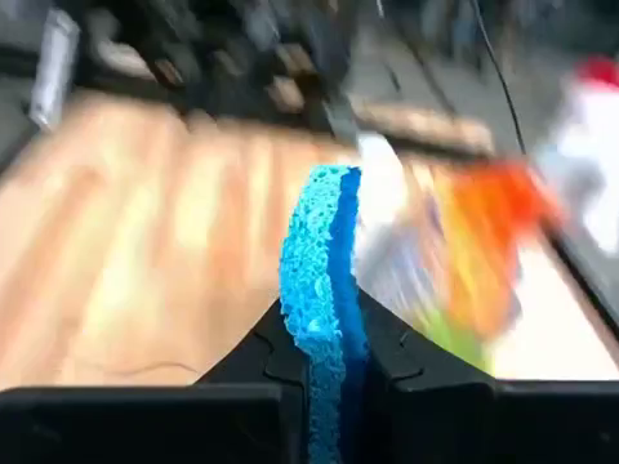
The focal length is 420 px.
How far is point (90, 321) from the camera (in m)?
0.367
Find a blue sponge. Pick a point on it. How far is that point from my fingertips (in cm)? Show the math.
Where the fingertips would meet: at (327, 302), depth ≈ 10.9 cm
Blue sponge: at (319, 289), depth ≈ 7.5 cm
Ahead = object depth - fingertip depth = 7.5 - 10.9 = -3.4 cm
Right of the fingertips ≈ -0.5 cm
Down from the fingertips ≈ -0.8 cm
Total distance = sqrt(ahead^2 + right^2 + down^2) = sqrt((-3.4)^2 + (-0.5)^2 + (-0.8)^2) = 3.5 cm
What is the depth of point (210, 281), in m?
0.432
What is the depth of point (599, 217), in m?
0.243
